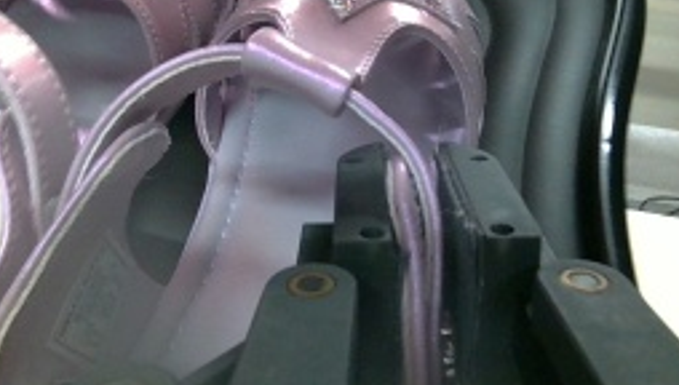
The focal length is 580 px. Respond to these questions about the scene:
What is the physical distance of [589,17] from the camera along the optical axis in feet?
0.64

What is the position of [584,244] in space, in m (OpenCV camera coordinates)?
(0.066, 0.014, 0.156)

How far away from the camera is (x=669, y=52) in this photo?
1.32 m

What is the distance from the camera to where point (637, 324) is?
62 millimetres

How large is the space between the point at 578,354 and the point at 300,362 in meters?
0.03

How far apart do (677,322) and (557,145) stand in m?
0.24

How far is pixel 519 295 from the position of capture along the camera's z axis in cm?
7.6

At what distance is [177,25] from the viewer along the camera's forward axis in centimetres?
16.6

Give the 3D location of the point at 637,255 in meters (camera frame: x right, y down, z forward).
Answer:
(0.204, 0.043, 0.393)

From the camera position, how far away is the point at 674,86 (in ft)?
4.46

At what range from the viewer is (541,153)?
0.17 m

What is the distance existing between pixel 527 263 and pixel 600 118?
0.372ft

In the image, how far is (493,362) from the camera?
79mm

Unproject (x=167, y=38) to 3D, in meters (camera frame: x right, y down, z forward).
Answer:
(-0.048, -0.043, 0.162)

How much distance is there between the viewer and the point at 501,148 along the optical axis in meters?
0.18

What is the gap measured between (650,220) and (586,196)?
0.31 meters
